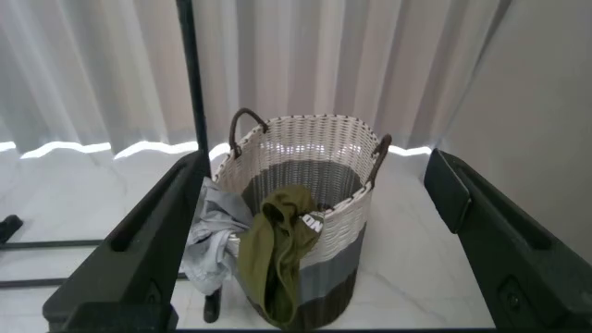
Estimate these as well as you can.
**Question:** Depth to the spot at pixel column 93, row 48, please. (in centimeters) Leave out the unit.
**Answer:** 114.7

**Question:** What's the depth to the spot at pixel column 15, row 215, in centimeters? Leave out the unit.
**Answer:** 101.7

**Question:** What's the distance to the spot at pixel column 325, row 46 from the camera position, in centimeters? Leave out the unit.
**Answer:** 118.8

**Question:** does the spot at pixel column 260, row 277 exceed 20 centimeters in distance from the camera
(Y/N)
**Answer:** Y

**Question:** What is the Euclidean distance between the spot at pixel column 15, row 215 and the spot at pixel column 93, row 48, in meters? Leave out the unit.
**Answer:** 0.665

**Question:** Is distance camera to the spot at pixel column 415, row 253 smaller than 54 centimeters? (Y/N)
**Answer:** N

